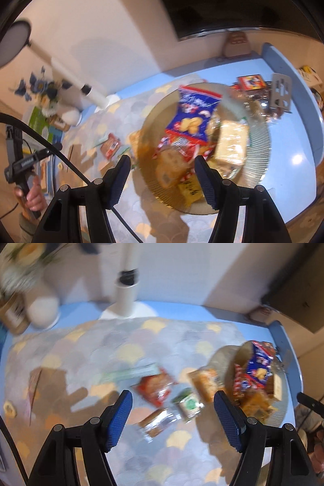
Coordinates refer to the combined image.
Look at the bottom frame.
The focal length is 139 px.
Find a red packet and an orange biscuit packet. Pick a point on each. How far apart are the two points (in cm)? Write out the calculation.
Red packet: pixel (156, 388), depth ≈ 26.3 cm
Orange biscuit packet: pixel (204, 382), depth ≈ 29.3 cm
Offset across the image ≈ 10.2 cm
Depth offset = 29.3 - 26.3 = 3.0 cm
Total distance = √(offset across the image² + depth offset²) = √(10.2² + 3.0²) = 10.6 cm
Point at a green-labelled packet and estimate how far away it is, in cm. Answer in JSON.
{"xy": [189, 403], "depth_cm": 27.7}
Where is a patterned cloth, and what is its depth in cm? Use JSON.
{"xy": [130, 346], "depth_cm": 29.1}
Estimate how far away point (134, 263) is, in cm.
21.2
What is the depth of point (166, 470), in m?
0.218
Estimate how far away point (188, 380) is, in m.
0.316
